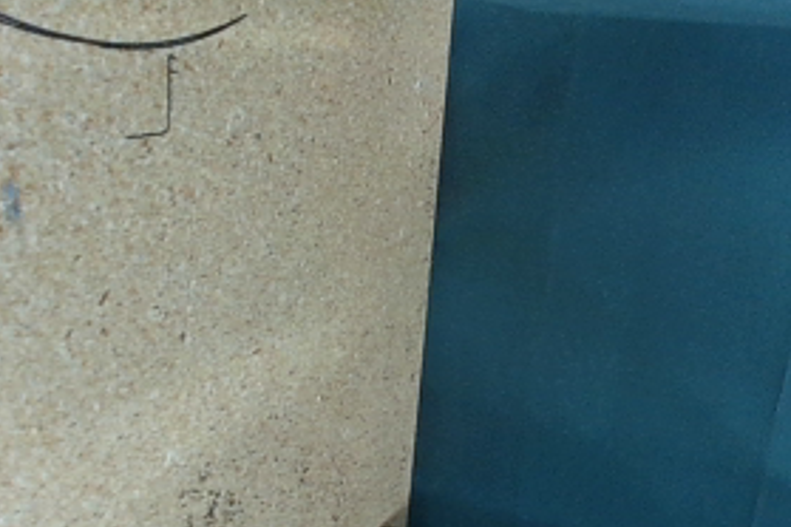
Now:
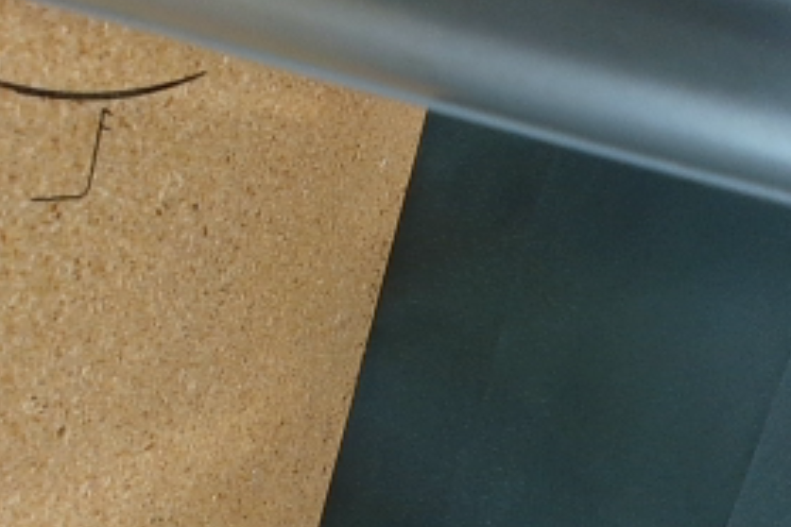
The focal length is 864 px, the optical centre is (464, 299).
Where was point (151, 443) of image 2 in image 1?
[257, 348]
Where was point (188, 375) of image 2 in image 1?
[278, 288]
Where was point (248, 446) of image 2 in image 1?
[339, 353]
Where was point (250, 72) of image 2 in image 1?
[284, 10]
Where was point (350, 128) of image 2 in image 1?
[381, 54]
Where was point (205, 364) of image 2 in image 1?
[290, 278]
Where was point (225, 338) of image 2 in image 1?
[303, 254]
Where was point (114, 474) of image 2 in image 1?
[231, 375]
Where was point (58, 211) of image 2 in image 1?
[148, 146]
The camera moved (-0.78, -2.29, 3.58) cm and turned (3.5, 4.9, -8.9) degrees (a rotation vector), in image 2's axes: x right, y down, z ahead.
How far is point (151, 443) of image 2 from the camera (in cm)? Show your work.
Match in image 1: (257, 348)
Lens distortion: small
Corrected for the turn = (257, 348) rotated by (-3.5, -4.9, 8.9) degrees = (167, 363)
Shift in y = 363 - 443 = -80 px
Pixels from centre = 363 - 299 = 64 px
Depth = (focal length × move down - pixels from centre × move ahead) / shift = (864 × (-2.29) - 64 × 3.58) / (-80) = (-1978.56 - 229.12) / (-80) = -2207.68 / (-80) = 27.6 cm
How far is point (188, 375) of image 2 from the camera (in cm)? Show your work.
Match in image 1: (278, 288)
Lens distortion: small
Corrected for the turn = (278, 288) rotated by (-3.5, -4.9, 8.9) degrees = (199, 306)
Shift in y = 306 - 375 = -69 px
Pixels from centre = 306 - 299 = 7 px
Depth = (focal length × move down - pixels from centre × move ahead) / shift = (864 × (-2.29) - 7 × 3.58) / (-69) = (-1978.56 - 25.06) / (-69) = -2003.62 / (-69) = 29.0 cm
